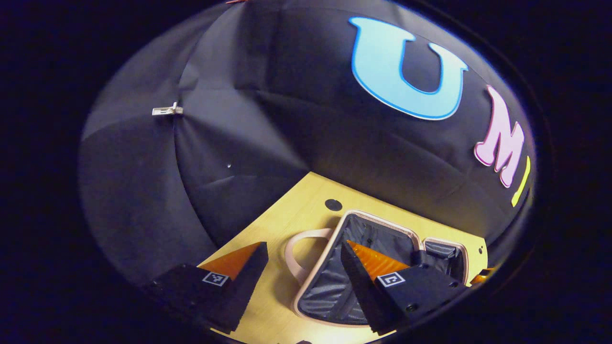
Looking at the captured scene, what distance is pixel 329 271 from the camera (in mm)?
221

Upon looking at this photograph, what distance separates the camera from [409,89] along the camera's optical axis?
0.763ft

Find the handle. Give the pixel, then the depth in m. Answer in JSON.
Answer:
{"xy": [299, 251], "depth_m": 0.298}

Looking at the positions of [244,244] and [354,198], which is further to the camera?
[354,198]

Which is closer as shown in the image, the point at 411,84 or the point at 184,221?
the point at 411,84

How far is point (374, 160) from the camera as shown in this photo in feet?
1.365

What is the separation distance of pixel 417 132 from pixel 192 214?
26.73 inches

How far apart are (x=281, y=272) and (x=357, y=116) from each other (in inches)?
16.93

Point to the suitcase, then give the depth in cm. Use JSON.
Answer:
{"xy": [334, 282], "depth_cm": 20.4}

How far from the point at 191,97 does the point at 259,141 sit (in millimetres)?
294

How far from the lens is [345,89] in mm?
306

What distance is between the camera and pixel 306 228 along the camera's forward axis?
36.4 centimetres

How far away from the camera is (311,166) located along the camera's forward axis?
1.840 feet

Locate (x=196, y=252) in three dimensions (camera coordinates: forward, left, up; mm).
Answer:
(334, 364, -281)

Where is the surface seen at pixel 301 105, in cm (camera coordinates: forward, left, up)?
(38.5, 2.0, 21.5)

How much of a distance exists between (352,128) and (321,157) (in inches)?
6.38

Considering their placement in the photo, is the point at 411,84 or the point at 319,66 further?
the point at 319,66

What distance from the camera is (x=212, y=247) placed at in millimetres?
386

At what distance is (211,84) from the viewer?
1.035ft
